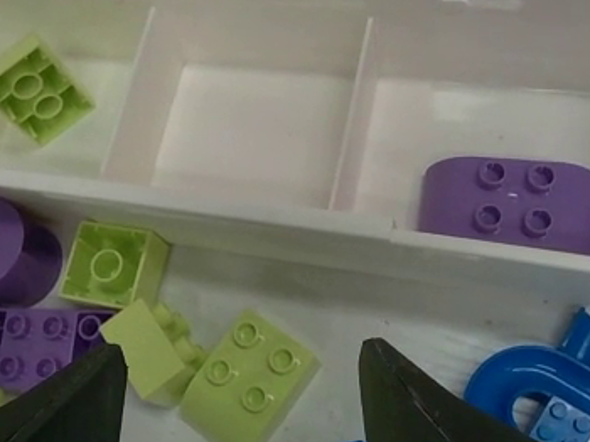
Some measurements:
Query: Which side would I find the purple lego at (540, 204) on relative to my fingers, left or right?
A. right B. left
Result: A.
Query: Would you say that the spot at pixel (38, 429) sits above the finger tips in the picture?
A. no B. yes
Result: A.
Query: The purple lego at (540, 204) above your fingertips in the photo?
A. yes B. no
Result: A.
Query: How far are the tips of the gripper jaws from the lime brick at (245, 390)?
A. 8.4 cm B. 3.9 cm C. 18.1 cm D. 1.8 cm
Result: A.
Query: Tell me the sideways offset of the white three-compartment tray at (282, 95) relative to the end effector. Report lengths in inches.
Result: right by 0.5 in
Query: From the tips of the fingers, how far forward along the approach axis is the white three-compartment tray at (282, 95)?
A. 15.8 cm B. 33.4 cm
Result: A.
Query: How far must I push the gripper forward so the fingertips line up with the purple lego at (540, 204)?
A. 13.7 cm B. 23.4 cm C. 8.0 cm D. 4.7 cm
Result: C.
